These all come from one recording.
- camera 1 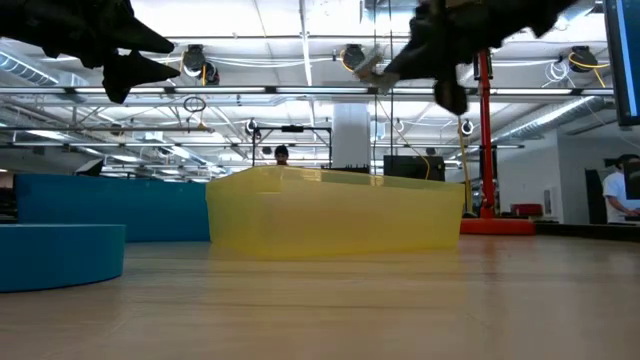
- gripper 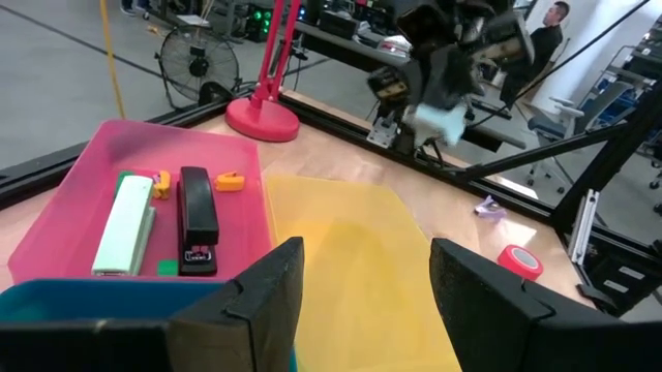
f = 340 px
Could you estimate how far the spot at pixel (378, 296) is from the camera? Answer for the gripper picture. Approximately 15.5 inches.
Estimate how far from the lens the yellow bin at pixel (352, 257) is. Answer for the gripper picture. It's about 17.1 inches away.
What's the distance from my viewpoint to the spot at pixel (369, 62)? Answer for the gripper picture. The depth is 39.6 inches.
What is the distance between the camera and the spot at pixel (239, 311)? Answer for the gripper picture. The spot at pixel (239, 311) sits about 2.4 inches away.
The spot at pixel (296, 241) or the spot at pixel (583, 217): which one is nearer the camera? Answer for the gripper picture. The nearer one is the spot at pixel (296, 241).
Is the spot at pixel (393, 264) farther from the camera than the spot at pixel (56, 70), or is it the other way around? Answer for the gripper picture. That's the spot at pixel (56, 70).
